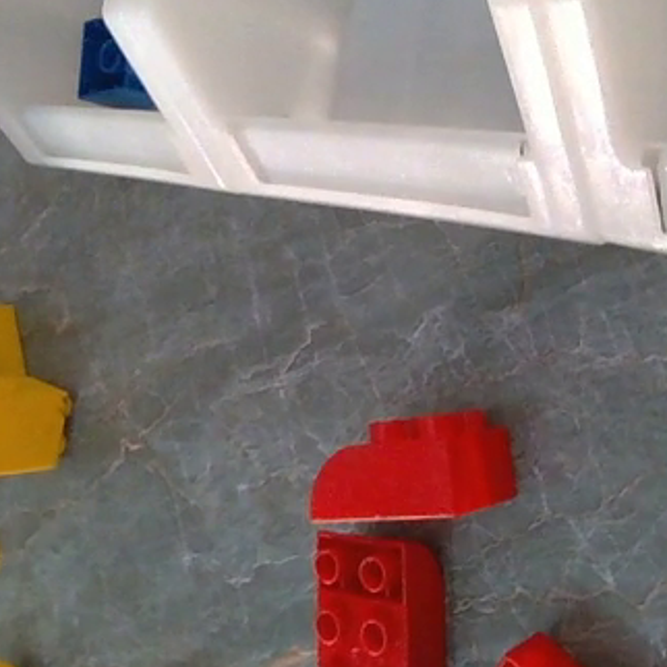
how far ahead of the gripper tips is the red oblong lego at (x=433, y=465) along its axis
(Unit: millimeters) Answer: around 86 mm
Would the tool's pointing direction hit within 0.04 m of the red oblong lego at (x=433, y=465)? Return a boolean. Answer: false
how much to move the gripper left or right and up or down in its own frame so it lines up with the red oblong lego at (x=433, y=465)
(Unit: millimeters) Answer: right by 7 mm and down by 65 mm
